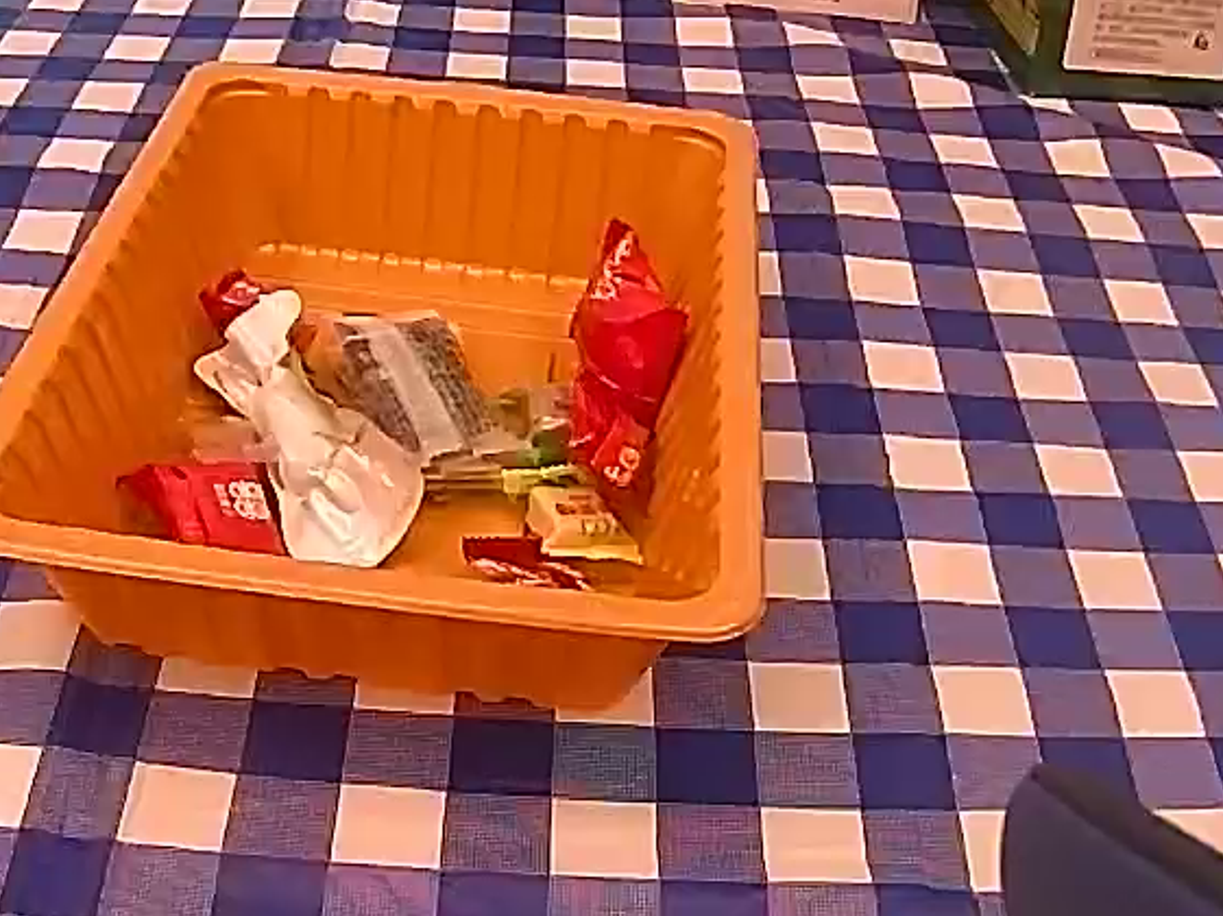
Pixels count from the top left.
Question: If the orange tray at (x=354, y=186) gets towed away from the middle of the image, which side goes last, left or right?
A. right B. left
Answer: A

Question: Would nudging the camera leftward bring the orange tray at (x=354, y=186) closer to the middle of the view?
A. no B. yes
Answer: B

